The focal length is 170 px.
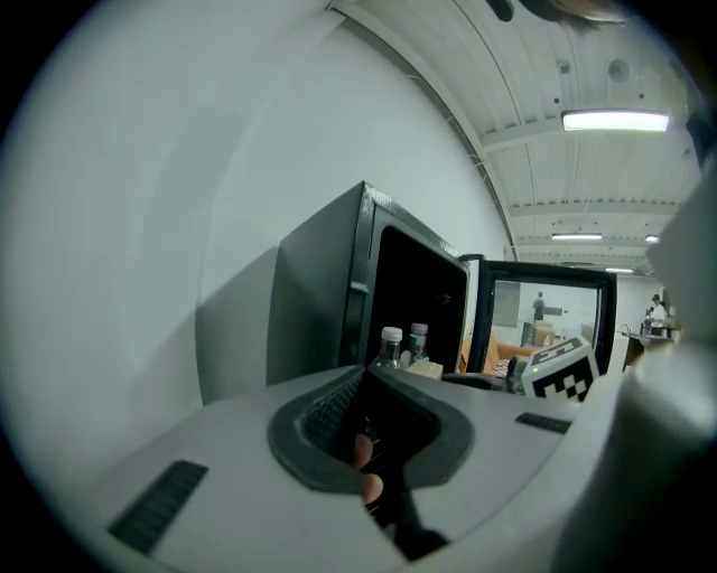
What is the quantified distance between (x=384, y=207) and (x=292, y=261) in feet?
0.66

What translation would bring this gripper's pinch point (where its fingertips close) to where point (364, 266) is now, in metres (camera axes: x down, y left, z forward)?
(-0.070, 0.006, 0.056)

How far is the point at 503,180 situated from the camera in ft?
6.22

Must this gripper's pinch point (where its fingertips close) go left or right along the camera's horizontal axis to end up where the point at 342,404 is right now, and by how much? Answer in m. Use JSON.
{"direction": "left", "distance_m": 0.018}

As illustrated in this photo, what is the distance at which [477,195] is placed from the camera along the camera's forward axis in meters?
1.60

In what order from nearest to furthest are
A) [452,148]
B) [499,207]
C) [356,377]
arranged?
1. [356,377]
2. [452,148]
3. [499,207]

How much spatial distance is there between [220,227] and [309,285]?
0.32 metres

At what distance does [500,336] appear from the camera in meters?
1.83

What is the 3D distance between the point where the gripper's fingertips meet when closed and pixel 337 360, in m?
0.06

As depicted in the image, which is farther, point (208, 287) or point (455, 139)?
point (455, 139)

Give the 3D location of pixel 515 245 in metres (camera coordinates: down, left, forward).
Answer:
(-0.975, -3.929, 3.393)

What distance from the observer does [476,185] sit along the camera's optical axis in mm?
1608

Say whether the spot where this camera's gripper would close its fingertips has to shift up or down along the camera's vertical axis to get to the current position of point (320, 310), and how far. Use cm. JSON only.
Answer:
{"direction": "up", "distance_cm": 2.2}

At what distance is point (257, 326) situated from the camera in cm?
39.9

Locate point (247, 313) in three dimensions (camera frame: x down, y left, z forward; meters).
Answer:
(0.078, 0.296, 0.383)

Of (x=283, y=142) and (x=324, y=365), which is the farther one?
(x=283, y=142)

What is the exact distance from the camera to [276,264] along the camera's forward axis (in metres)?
0.43

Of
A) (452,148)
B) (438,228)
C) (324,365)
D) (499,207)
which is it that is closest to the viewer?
(324,365)

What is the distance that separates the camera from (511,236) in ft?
10.27

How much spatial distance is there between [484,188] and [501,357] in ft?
7.20

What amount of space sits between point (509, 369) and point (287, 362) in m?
0.33

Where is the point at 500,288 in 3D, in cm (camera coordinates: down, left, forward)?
(1.1, -33.5, 34.4)

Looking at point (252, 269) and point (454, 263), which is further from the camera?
point (252, 269)

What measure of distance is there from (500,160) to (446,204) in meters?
1.68

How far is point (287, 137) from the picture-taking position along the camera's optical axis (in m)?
0.40

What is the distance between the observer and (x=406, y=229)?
0.21 meters

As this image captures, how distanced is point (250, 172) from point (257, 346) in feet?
1.53
